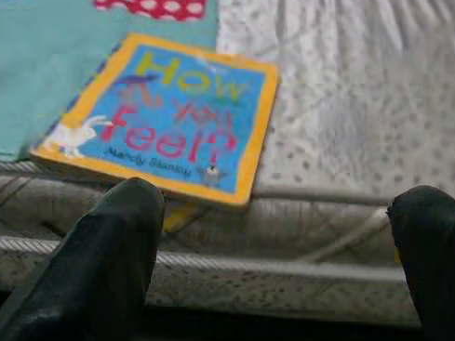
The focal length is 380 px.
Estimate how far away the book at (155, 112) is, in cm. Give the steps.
Real size ≈ 17.1 cm
Opposite edges: (80, 94), (263, 139)
Size in the image = √((263 - 80)² + (139 - 94)²) = 188 px
Depth = focal length · real size / size in the image = 380 · 17.1 / 188 = 34.6 cm
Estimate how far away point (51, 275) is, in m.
0.06
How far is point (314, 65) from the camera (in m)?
0.42
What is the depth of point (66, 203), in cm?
31.1
